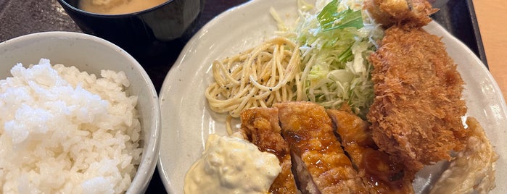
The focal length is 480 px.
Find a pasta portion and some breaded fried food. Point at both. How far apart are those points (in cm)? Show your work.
Pasta portion: pixel (256, 77), depth ~ 37.0 cm
Breaded fried food: pixel (416, 98), depth ~ 30.7 cm
Difference in the image plane ~ 10.2 cm
Depth difference = 37.0 - 30.7 = 6.3 cm
Straight-line distance = sqrt(difference in the image plane**2 + depth difference**2) = sqrt(10.2**2 + 6.3**2) = 12.0 cm
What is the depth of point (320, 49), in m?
0.365
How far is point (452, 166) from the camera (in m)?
0.314
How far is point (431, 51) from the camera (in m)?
0.326
